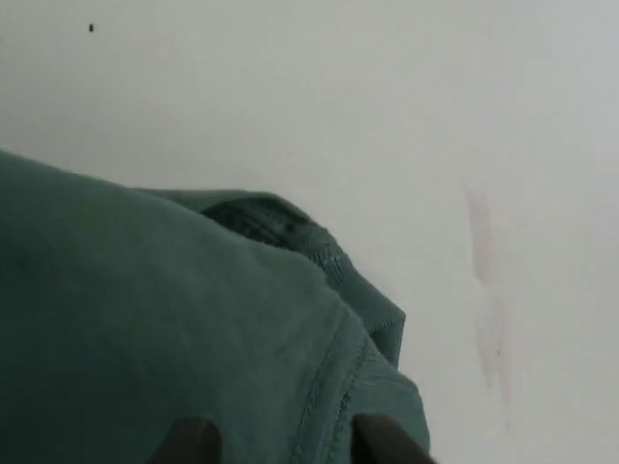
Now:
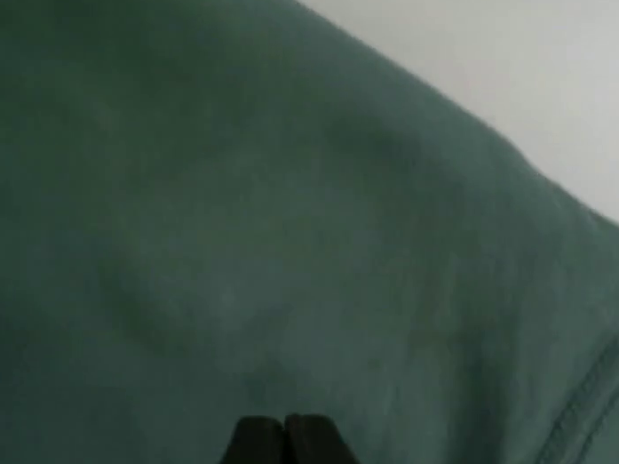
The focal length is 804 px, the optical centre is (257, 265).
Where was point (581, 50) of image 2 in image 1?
[239, 91]
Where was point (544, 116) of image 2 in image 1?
[224, 157]
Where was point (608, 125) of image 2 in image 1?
[288, 152]
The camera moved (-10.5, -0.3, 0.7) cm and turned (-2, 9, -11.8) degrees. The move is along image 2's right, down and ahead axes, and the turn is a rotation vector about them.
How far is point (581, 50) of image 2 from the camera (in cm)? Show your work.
In image 1: (239, 91)
Lens distortion: small
Corrected for the turn = (239, 91) rotated by (2, -9, 11.8) degrees = (151, 46)
Parallax in x = 151 - 581 = -430 px
Pixels from centre = 151 - 257 = -106 px
Depth = (focal length × move right - pixels from centre × move ahead) / parallax = (804 × (-10.5) - (-106) × 0.7) / (-430) = (-8442 - (-74.2)) / (-430) = -8367.8 / (-430) = 19.5 cm
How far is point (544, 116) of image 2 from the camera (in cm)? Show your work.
In image 1: (224, 157)
Lens distortion: small
Corrected for the turn = (224, 157) rotated by (2, -9, 11.8) degrees = (122, 109)
Parallax in x = 122 - 544 = -422 px
Pixels from centre = 122 - 257 = -135 px
Depth = (focal length × move right - pixels from centre × move ahead) / parallax = (804 × (-10.5) - (-135) × 0.7) / (-422) = (-8442 - (-94.5)) / (-422) = -8347.5 / (-422) = 19.8 cm
